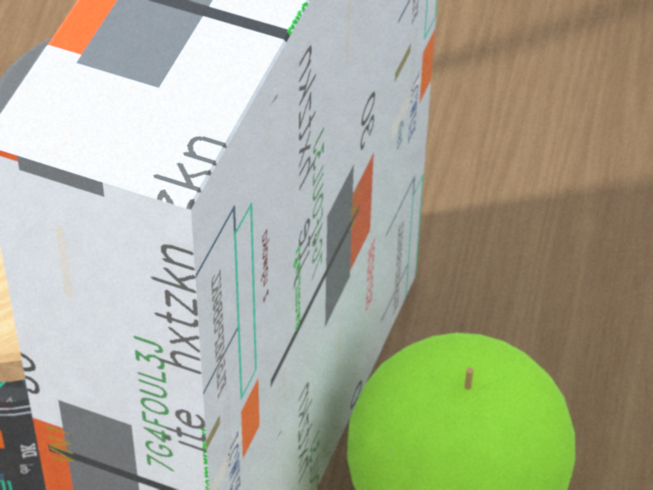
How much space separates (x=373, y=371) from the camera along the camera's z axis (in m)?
0.781

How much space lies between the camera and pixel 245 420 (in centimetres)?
60.4

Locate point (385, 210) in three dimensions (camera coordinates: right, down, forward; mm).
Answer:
(22, -13, 712)

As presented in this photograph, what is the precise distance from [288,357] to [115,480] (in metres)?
0.071

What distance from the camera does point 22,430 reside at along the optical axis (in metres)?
0.665

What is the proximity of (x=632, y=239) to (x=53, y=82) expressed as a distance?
0.376 metres

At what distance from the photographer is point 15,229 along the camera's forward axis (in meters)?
0.521

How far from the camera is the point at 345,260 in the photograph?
673 millimetres

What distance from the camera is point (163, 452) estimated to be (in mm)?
581

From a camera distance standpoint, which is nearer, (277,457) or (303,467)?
(277,457)

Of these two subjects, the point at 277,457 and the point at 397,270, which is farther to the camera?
the point at 397,270

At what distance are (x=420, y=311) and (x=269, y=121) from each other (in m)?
0.284

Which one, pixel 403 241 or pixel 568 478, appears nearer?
pixel 568 478

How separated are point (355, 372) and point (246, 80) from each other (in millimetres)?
258

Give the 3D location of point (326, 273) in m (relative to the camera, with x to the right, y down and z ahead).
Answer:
(0.000, 0.010, 0.651)

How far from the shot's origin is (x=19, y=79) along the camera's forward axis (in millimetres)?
855

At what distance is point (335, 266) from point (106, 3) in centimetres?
16.4

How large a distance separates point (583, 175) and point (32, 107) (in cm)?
39.1

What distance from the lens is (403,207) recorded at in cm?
74.3

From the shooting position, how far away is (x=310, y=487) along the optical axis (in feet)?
2.408

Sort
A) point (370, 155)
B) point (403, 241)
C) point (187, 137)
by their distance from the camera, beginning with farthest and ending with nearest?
point (403, 241) > point (370, 155) > point (187, 137)

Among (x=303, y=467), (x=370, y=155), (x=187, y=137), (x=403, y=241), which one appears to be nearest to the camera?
(x=187, y=137)

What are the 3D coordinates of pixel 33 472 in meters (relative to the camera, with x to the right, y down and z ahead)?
(-0.103, 0.080, 0.686)
